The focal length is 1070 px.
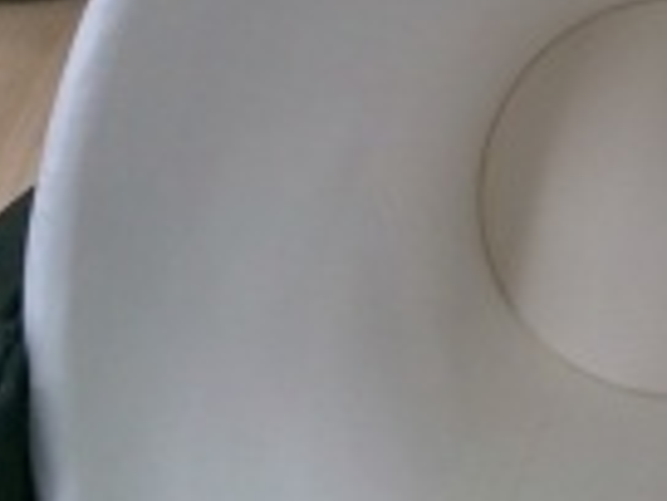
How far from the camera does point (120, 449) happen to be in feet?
0.251

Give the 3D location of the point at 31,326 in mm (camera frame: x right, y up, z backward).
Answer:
(-18, -5, -72)

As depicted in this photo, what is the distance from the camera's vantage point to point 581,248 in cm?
13.7

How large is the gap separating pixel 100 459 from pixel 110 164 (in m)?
0.019

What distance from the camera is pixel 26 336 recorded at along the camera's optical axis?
2.86 inches

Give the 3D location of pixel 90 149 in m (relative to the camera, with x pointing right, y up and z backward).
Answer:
(-0.015, 0.007, -0.071)

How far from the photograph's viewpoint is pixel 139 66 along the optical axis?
72 millimetres

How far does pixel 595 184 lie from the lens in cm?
13.6

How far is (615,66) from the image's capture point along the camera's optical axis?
5.22 inches

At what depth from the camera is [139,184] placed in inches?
2.99

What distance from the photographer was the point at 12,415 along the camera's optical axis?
0.071 meters

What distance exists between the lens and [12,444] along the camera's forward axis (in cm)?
7.1

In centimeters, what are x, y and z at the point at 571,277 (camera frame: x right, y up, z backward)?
(3.2, -0.4, -13.8)
